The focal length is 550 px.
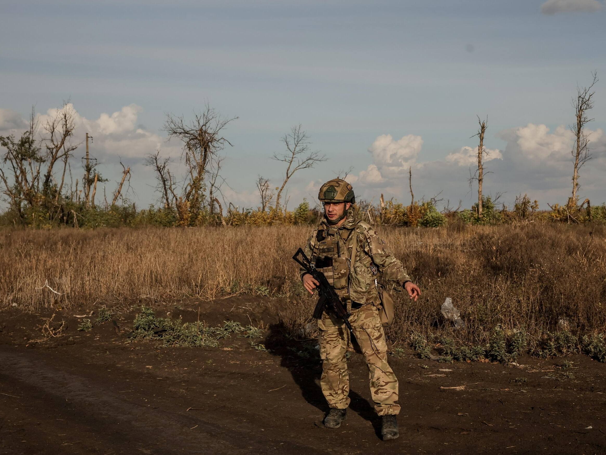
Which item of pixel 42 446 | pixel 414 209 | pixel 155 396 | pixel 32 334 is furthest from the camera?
pixel 414 209

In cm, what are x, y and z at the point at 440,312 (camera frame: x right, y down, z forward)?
(194, 119, 783)

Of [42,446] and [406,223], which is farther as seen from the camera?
[406,223]

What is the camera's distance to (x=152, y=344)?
7.44 m

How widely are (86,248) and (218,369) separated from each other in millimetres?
9503

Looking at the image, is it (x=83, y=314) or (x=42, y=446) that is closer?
(x=42, y=446)

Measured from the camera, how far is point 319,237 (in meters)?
4.42

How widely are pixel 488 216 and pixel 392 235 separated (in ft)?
30.1

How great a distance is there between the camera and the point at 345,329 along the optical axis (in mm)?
4408

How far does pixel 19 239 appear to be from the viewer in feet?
60.9

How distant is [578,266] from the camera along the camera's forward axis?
879 cm

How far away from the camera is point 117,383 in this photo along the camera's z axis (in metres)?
5.79

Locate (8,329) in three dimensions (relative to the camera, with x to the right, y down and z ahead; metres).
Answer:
(-4.64, 1.60, 8.74)

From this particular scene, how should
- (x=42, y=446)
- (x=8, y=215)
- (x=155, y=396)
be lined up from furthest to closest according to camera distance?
(x=8, y=215), (x=155, y=396), (x=42, y=446)

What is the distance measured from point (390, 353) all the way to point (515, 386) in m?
1.65

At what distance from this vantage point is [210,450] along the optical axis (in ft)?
13.0

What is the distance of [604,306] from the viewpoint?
6.88 m

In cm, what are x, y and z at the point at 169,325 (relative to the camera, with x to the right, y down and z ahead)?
(-192, 141, 796)

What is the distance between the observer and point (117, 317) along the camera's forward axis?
8.79m

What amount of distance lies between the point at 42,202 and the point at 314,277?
26.3 metres

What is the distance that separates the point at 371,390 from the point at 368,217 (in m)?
15.5

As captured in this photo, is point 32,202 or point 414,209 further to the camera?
point 32,202

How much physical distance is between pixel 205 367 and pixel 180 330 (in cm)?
149
